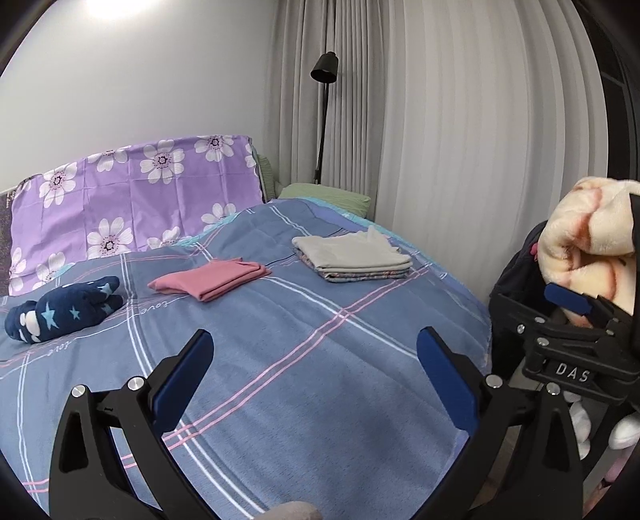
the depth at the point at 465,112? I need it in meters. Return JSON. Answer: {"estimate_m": 0.759}
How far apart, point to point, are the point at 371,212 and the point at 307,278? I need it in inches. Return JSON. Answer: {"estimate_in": 32.5}
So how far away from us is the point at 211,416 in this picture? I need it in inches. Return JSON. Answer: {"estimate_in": 9.2}
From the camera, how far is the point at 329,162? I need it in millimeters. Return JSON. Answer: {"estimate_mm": 1288}
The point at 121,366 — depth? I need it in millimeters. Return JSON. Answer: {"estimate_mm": 266}
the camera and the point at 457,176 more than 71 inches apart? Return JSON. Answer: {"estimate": false}
